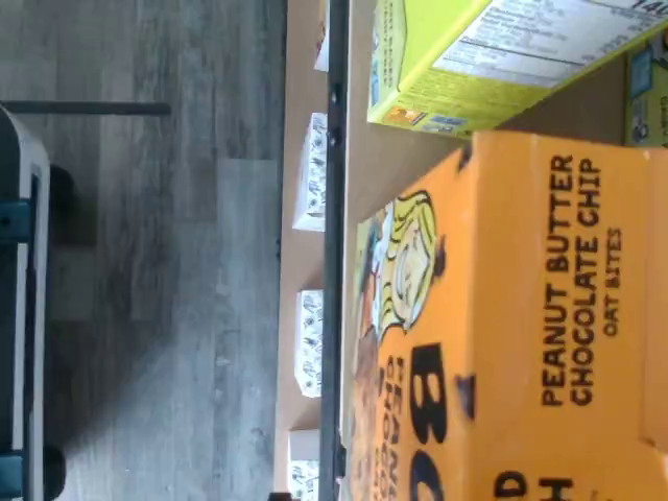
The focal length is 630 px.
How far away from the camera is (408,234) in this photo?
0.539 feet

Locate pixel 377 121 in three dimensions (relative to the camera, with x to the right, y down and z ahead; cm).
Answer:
(1.4, -5.8, 26.2)

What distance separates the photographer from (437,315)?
0.130 meters

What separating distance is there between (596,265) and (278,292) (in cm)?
87.6

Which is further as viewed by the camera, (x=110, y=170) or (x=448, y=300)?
(x=110, y=170)

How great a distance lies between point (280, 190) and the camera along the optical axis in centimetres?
99.1

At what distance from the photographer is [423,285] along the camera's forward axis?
0.468 feet

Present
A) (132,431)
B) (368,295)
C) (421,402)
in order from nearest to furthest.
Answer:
(421,402)
(368,295)
(132,431)

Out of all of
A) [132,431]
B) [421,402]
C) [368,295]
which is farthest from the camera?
[132,431]

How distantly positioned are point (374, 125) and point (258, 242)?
2.385 ft

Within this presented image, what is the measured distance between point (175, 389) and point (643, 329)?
89.8 centimetres

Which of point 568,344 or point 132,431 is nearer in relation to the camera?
point 568,344

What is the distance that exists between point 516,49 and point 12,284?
579 millimetres

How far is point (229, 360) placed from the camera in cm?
95.9

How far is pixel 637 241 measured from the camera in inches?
4.71

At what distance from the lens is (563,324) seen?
0.117m

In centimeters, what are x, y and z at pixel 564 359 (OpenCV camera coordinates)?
(4.1, 1.8, 11.7)

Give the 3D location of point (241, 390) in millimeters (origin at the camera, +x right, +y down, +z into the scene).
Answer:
(-154, 196, 958)

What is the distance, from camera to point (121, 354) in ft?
3.080

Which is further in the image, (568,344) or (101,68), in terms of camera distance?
(101,68)

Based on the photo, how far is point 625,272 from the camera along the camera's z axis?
0.119m

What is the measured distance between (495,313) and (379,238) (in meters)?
0.096

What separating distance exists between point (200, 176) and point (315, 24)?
28.5 centimetres
